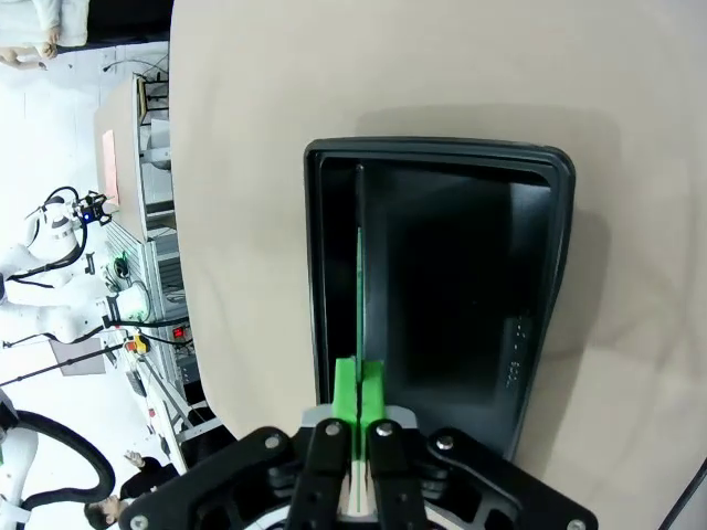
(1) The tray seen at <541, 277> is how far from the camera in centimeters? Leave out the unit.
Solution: 12.8
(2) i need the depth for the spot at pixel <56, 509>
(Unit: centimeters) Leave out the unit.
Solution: 217.2
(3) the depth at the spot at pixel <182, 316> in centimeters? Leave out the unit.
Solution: 143.9
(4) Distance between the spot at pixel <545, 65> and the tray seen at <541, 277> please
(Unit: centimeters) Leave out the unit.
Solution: 8.6
